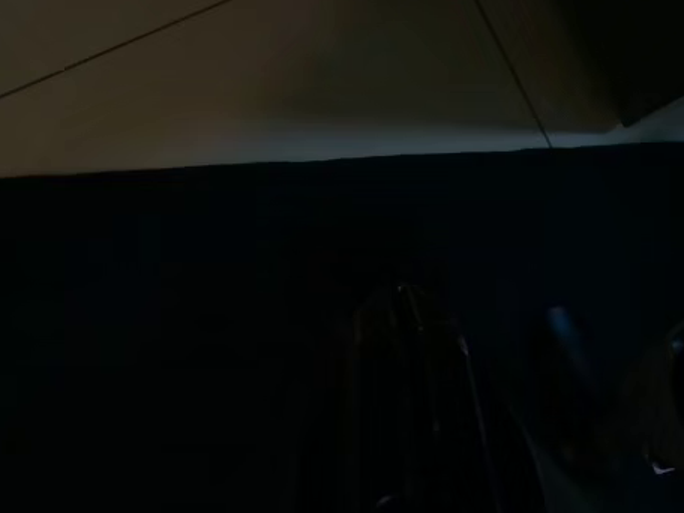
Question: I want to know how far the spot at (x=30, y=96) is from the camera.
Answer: Roughly 651 mm from the viewpoint.

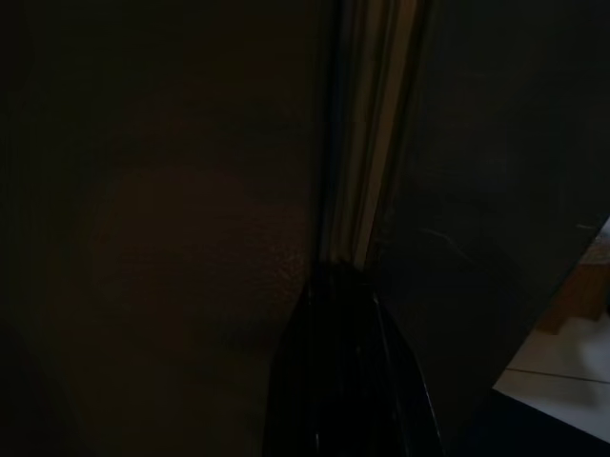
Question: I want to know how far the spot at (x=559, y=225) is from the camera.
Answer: Roughly 95 mm from the viewpoint.

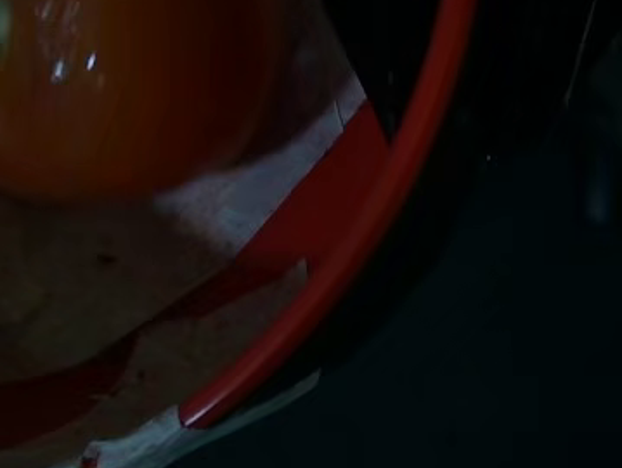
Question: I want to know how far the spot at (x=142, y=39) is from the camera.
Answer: Roughly 97 mm from the viewpoint.

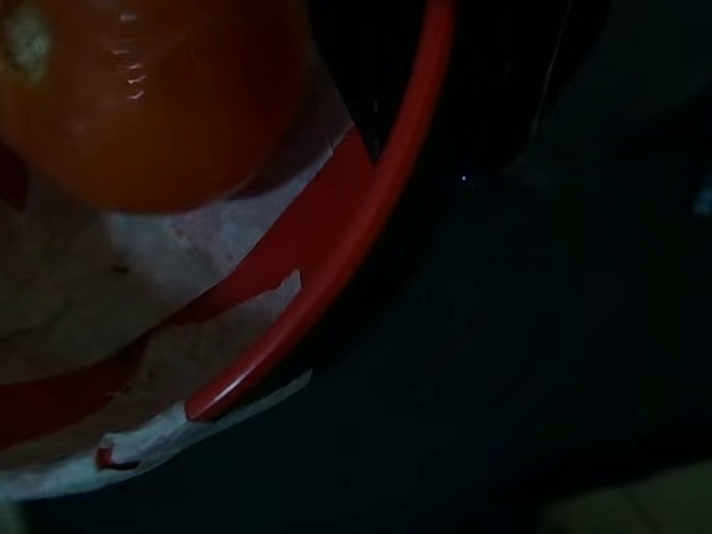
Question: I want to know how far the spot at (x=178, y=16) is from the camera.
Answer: Roughly 95 mm from the viewpoint.

